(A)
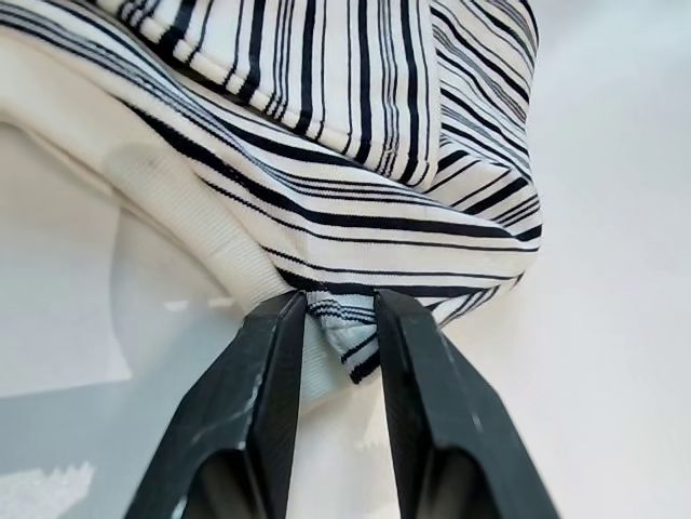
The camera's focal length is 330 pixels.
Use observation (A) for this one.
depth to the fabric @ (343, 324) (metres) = 0.100
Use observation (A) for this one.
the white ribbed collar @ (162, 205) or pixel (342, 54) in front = white ribbed collar @ (162, 205)
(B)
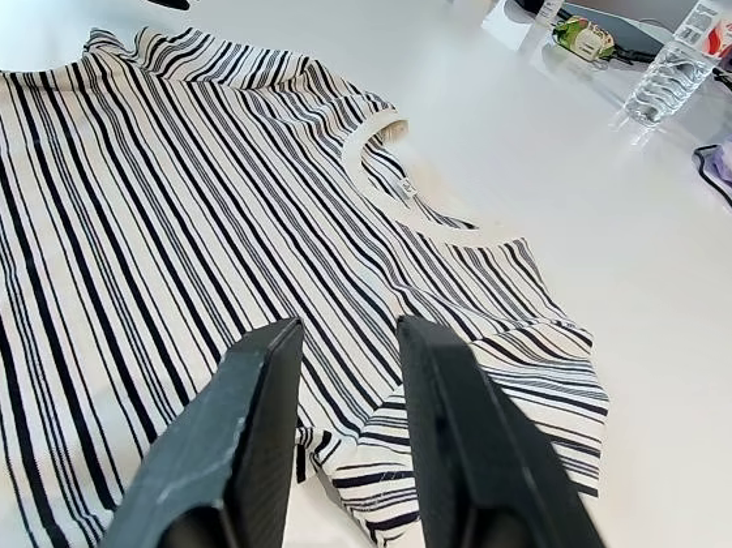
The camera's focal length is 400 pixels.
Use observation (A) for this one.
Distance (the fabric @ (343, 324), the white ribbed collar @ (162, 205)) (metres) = 0.060
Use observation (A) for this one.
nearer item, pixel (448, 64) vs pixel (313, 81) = pixel (313, 81)
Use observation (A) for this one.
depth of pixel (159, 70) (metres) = 0.086
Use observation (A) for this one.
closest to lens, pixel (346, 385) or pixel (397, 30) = pixel (346, 385)
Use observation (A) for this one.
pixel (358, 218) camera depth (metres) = 0.110
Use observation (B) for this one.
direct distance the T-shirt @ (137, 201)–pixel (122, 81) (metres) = 0.122
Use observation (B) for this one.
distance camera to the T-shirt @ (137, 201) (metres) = 0.220
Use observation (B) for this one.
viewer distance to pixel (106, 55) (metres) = 0.281
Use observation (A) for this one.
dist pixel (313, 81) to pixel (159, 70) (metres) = 0.048
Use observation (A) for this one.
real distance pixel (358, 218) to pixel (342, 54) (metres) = 0.062
